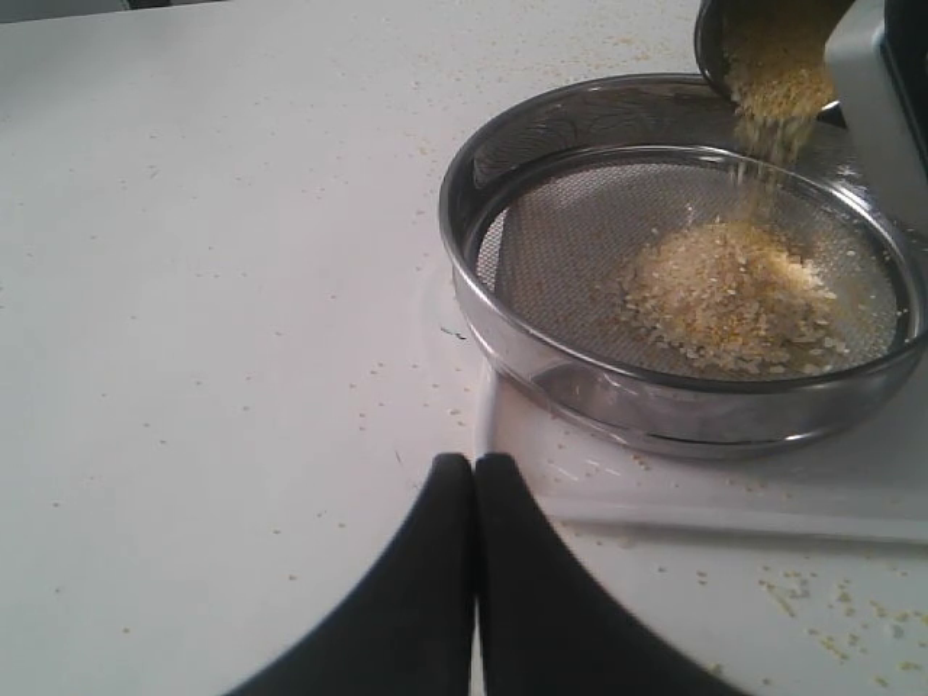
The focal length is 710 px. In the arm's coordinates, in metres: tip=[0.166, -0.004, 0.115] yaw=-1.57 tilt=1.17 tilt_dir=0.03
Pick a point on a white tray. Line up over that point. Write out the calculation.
White tray: pixel (680, 493)
Spot straight below the gripper: below the image
Gap right in the image ≈ 0.070 m
Gap up in the image ≈ 0.078 m
Image right, in the arm's axes = (cos(yaw), sin(yaw)) = (cos(-1.57), sin(-1.57)) = (0.001, -1.000)
Image up, in the arm's axes = (-sin(yaw), cos(yaw)) = (1.000, 0.001)
Move = gap right * image right + gap up * image up = 0.070 * (0.001, -1.000) + 0.078 * (1.000, 0.001) = (0.078, -0.070) m
Goal = tip + move = (0.166, -0.004) + (0.078, -0.070) = (0.244, -0.074) m
Distance to move = sqrt(0.078^2 + (-0.070)^2) = 0.105 m
Lined up already (within 0.02 m)? 0.105 >= 0.02, so no
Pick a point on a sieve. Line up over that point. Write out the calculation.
Sieve: pixel (653, 413)
Spot straight below the gripper: below the image
Gap right in the image ≈ 0.059 m
Gap up in the image ≈ 0.088 m
Image right, in the arm's axes = (cos(yaw), sin(yaw)) = (cos(-1.57), sin(-1.57)) = (0.001, -1.000)
Image up, in the arm's axes = (-sin(yaw), cos(yaw)) = (1.000, 0.001)
Move = gap right * image right + gap up * image up = 0.059 * (0.001, -1.000) + 0.088 * (1.000, 0.001) = (0.088, -0.059) m
Goal = tip + move = (0.166, -0.004) + (0.088, -0.059) = (0.254, -0.063) m
Distance to move = sqrt(0.088^2 + (-0.059)^2) = 0.106 m
Lined up already (within 0.02 m)? 0.106 >= 0.02, so no
